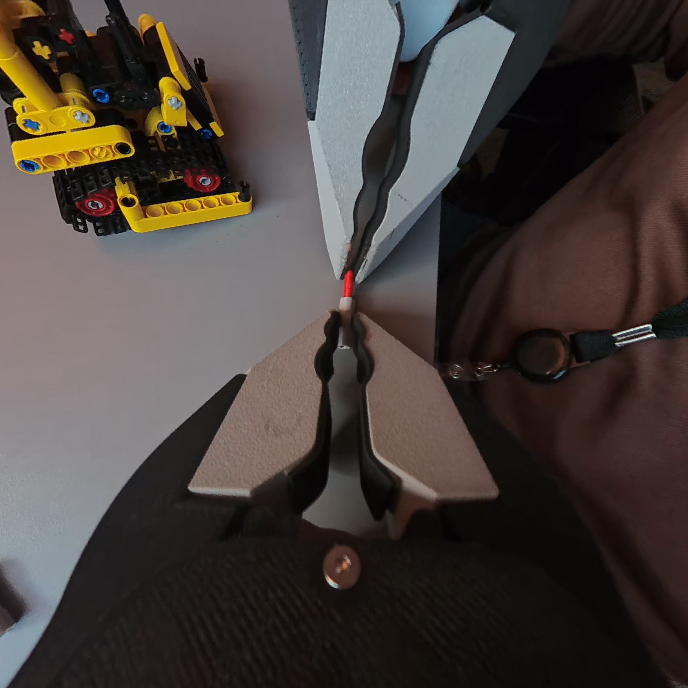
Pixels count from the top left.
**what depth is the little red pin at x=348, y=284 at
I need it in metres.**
0.15 m

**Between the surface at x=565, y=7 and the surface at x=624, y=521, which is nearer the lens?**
the surface at x=565, y=7

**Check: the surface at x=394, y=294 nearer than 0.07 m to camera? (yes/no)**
no

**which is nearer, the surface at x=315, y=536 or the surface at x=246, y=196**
the surface at x=315, y=536

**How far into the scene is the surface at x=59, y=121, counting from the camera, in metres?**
0.11 m

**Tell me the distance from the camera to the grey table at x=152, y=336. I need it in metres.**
0.14 m

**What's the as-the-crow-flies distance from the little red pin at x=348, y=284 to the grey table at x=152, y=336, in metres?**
0.09 m

